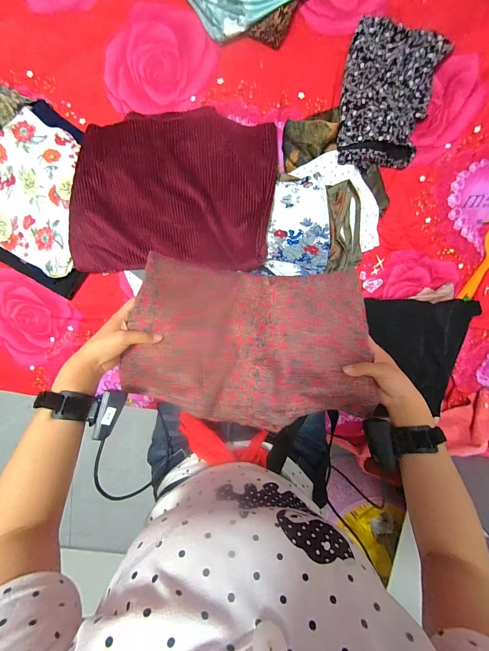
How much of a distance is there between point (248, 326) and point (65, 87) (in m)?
0.652

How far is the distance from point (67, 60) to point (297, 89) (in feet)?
1.621

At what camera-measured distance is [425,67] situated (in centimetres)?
51.7

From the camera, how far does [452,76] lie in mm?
534

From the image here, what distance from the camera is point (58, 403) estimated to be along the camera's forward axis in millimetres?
329

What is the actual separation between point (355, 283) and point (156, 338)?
1.151 feet

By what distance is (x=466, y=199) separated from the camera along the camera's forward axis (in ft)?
1.914

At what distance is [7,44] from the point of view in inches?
21.09

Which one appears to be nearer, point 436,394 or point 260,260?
point 260,260

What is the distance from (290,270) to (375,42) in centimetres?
49.5

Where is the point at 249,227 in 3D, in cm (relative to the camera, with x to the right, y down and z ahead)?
(1.1, -21.2, 54.8)

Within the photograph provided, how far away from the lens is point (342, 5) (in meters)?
0.530

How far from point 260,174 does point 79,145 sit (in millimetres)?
388

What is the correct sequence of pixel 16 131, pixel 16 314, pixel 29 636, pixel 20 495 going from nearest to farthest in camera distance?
1. pixel 29 636
2. pixel 20 495
3. pixel 16 131
4. pixel 16 314

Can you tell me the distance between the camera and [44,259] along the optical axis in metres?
0.551

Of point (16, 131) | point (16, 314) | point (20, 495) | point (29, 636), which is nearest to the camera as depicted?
point (29, 636)

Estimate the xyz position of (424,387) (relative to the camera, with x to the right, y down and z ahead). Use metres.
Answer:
(0.463, 0.160, 0.653)

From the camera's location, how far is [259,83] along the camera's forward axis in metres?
0.547

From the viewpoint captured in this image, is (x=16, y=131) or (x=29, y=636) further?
(x=16, y=131)

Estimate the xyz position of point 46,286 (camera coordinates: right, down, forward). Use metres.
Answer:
(-0.464, -0.091, 0.594)

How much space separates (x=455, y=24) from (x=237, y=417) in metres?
0.896

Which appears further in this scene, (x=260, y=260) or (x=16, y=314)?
(x=16, y=314)

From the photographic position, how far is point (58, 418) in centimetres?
33.1
